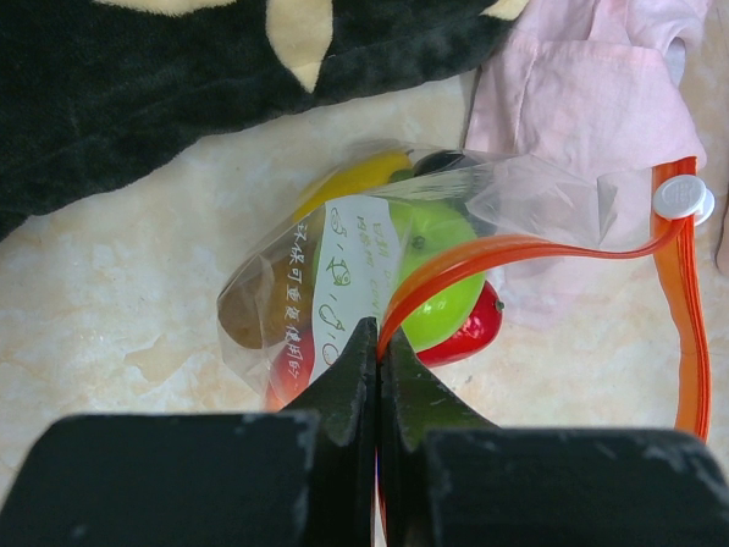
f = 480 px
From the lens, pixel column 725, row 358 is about 16.1 in away.
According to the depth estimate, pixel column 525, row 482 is 1.2 in from the camera.
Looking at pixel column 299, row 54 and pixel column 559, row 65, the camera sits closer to pixel column 299, row 54.
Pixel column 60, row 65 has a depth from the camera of 8.0 in.
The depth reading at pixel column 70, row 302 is 12.7 in.
